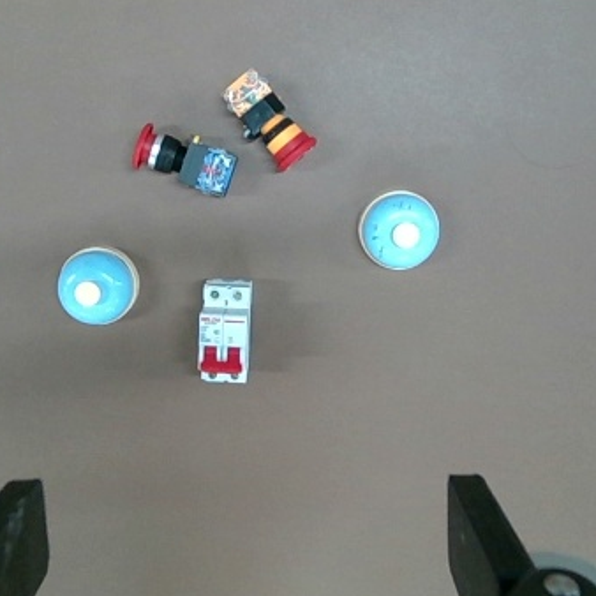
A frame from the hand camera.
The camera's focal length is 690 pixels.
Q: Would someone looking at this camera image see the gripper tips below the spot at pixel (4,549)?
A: no
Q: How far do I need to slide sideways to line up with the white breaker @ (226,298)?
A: left 3.6 cm
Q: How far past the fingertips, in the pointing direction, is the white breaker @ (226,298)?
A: around 35.9 cm
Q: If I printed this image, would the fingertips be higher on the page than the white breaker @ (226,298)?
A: no
